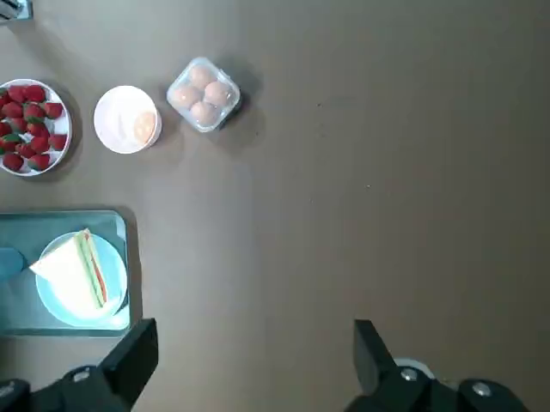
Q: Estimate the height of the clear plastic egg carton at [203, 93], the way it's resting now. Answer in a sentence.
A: Its top is 6 cm up.
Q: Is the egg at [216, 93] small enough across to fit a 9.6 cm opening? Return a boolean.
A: True
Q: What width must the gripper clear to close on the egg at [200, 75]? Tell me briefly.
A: Somewhere near 4 cm.
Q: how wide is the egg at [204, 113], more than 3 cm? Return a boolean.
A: True
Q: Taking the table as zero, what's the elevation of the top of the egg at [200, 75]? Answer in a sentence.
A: Its top is 6 cm up.
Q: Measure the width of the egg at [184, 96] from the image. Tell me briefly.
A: Roughly 4 cm.
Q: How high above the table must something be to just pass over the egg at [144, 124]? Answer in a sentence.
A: Its top is 3 cm up.
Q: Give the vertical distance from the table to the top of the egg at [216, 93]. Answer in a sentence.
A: Its top is 5 cm up.
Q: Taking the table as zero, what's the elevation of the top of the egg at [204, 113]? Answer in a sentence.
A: It reaches 6 cm.
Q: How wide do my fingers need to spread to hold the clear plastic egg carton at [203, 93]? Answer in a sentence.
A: It's about 10 cm across.
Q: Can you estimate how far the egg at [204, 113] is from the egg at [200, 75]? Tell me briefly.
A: Roughly 6 cm.
